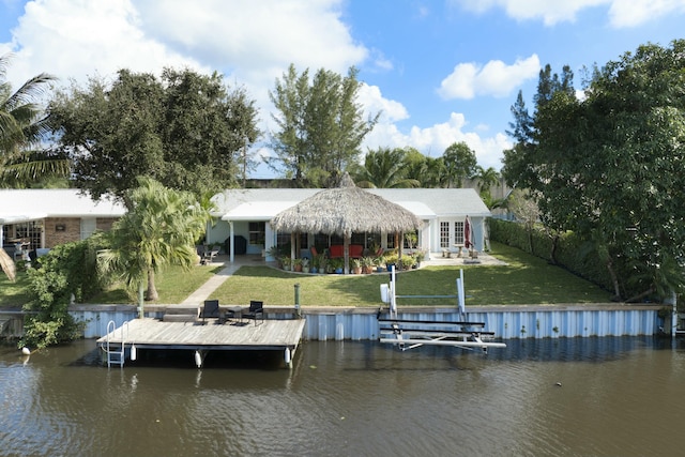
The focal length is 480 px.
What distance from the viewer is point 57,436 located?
866cm

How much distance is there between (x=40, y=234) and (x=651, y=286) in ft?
95.9

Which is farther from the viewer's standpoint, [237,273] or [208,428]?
[237,273]

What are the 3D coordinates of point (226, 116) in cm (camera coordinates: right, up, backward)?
(-502, 486, -2053)

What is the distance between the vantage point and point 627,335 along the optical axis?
14.8 m

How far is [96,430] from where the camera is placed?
8875 mm

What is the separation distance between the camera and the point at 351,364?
12336 millimetres

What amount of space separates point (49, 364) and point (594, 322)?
1553 centimetres

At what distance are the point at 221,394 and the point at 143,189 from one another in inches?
271

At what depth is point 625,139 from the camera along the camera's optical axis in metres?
14.1

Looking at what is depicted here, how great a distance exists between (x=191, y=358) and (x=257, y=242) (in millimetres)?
13320

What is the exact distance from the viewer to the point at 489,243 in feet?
97.0

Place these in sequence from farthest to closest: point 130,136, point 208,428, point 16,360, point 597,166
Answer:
point 130,136
point 597,166
point 16,360
point 208,428

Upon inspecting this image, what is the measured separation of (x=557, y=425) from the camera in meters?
9.13

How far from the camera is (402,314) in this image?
14297 millimetres

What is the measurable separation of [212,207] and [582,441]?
1835cm

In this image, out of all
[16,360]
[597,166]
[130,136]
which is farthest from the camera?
[130,136]

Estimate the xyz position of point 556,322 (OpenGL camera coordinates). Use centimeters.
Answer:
(652, -288, -1452)

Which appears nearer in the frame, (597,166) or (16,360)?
(16,360)

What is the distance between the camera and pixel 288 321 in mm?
13977

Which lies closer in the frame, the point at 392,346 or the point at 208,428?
the point at 208,428

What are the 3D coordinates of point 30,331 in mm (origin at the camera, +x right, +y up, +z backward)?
(-8835, -2910, -13453)

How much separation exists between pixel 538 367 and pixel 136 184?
51.7 ft
